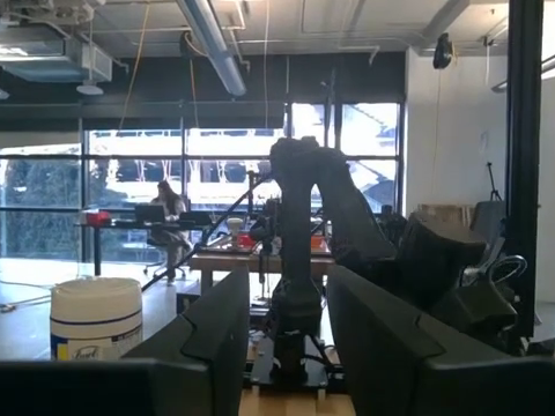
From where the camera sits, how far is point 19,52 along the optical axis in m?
3.951

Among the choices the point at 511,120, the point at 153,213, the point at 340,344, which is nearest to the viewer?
the point at 340,344

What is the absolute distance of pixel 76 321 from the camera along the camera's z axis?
1.334ft

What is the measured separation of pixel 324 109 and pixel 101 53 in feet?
9.278

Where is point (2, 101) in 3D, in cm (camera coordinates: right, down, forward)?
(-366.8, -143.0, 477.2)

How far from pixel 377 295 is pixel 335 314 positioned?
0.016 meters

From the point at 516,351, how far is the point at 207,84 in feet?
15.517

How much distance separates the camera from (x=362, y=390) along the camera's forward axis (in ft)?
0.269

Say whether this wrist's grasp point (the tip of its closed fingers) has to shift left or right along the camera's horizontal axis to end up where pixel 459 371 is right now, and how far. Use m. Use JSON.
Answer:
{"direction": "right", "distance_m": 0.021}

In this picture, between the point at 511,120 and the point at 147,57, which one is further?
the point at 147,57

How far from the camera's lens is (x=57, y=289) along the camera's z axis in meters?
0.426

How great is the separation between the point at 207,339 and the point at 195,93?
5.059 meters

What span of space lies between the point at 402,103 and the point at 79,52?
388.2 cm

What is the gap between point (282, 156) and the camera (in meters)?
0.586

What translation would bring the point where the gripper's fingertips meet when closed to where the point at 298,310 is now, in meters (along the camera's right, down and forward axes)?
(0.030, 0.147, 0.501)

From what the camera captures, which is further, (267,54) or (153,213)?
(267,54)

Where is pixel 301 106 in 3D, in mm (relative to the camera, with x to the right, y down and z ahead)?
(294, -1289, 4809)

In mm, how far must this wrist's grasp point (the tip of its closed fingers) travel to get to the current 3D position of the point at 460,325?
280

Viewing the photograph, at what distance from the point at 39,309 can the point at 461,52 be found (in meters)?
5.265

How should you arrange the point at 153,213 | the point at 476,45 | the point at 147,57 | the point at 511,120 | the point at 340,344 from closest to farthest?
the point at 340,344
the point at 511,120
the point at 153,213
the point at 476,45
the point at 147,57

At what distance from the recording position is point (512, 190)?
0.595 meters

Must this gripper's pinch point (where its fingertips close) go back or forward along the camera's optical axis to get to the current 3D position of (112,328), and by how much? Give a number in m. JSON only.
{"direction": "forward", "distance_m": 0.310}

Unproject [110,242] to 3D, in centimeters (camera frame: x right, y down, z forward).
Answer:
(-207.5, 42.3, 452.4)

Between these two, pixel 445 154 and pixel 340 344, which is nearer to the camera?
pixel 340 344

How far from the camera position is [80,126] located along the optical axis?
476.5 centimetres

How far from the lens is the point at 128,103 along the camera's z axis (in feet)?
15.650

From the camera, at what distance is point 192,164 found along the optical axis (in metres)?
4.766
